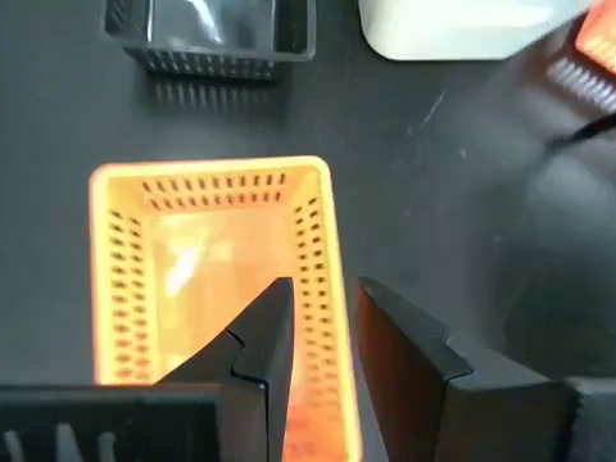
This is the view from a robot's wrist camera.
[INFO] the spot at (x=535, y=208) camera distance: 0.30 metres
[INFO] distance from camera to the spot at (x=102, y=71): 0.25 metres
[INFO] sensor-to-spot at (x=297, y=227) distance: 0.25 metres
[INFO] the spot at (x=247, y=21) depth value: 0.28 metres
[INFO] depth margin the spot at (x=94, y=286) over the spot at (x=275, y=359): 0.17 metres
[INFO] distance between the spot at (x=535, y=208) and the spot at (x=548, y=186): 0.02 metres
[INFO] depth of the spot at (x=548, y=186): 0.30 metres
